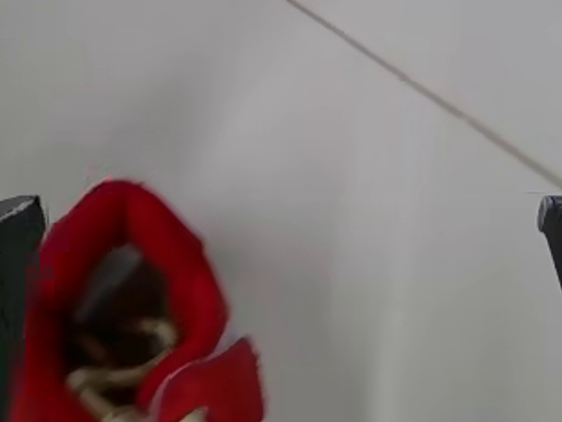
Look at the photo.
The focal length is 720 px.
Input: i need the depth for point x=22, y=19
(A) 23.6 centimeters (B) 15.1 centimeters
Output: (A)
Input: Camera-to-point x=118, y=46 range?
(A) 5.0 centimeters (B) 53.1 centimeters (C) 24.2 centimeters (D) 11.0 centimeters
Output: (C)
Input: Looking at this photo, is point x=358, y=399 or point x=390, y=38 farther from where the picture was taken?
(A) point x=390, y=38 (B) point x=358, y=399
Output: (A)
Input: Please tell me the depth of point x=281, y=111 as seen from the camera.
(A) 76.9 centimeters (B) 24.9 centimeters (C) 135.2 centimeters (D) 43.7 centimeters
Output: (B)
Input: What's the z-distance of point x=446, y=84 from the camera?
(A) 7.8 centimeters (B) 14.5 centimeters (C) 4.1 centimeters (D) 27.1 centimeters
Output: (D)
